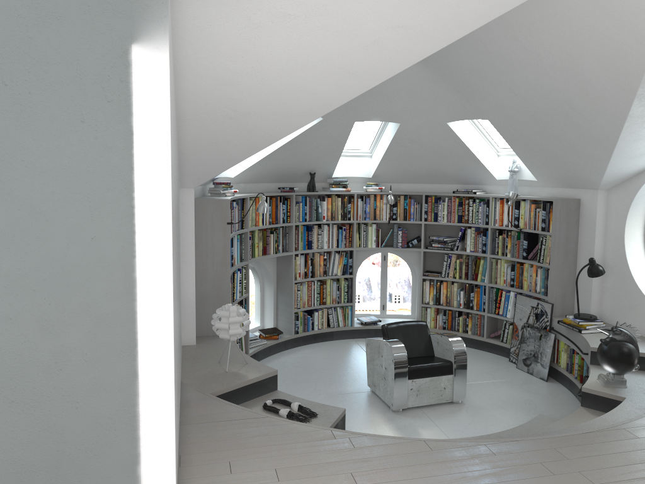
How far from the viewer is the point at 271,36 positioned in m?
3.10

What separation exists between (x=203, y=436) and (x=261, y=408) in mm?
867

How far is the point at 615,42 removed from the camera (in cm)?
370

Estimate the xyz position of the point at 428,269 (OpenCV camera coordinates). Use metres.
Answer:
(1.52, 0.63, 7.97)

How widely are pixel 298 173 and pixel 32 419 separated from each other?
17.0 feet

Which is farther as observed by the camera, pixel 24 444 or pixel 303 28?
pixel 303 28

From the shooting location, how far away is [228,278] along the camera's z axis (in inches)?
219

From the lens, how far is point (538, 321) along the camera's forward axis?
6.55 m

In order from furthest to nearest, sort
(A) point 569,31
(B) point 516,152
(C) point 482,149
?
1. (C) point 482,149
2. (B) point 516,152
3. (A) point 569,31

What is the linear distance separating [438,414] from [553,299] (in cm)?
211

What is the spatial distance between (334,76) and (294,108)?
1.50ft

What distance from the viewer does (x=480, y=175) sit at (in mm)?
7367

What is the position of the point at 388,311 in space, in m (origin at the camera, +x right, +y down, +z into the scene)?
(4.01, 5.22, 33.99)

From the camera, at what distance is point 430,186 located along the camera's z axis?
790 centimetres

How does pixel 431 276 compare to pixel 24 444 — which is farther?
pixel 431 276

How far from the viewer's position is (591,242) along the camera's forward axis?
6263mm

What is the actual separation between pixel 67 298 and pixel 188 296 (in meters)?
2.73

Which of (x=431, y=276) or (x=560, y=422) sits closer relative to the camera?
(x=560, y=422)

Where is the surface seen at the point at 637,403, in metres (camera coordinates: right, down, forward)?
(2.52, 1.43, 4.48)

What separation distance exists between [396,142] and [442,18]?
159 inches

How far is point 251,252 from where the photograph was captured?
6622mm

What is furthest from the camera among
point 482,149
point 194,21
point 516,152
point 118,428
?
point 482,149

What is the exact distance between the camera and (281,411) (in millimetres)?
4166
